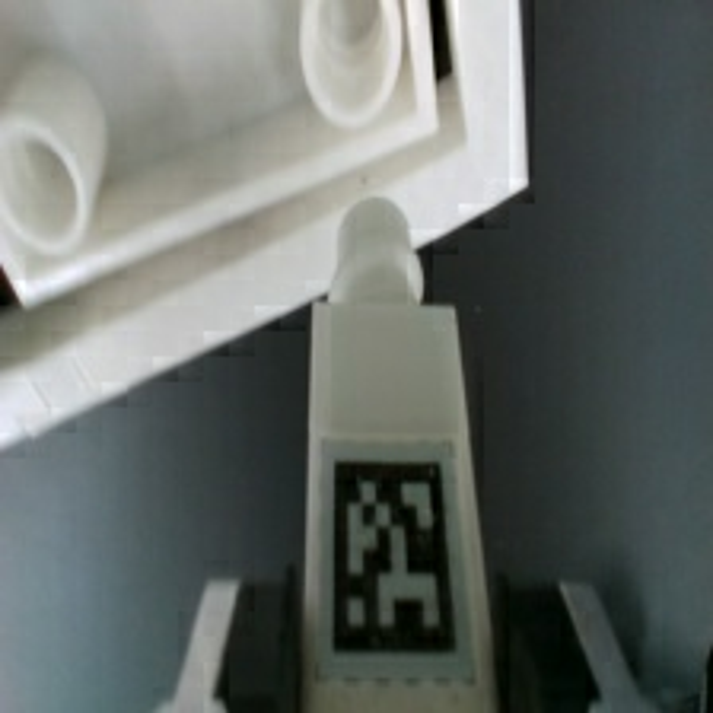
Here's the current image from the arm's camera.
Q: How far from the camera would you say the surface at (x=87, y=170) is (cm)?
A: 18.0 centimeters
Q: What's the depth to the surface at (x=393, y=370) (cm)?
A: 9.0 centimeters
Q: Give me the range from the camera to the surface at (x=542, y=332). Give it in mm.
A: 261 millimeters
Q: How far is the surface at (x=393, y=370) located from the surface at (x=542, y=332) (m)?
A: 0.193 meters
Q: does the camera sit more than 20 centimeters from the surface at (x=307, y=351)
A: Yep
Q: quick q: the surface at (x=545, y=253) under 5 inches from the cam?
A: Nope
